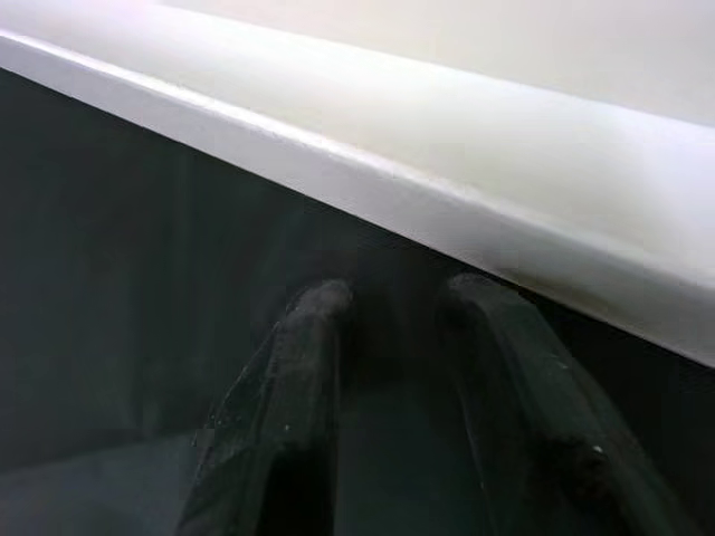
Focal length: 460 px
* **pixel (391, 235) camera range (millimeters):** 119
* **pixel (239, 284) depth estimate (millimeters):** 132
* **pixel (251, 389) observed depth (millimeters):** 64
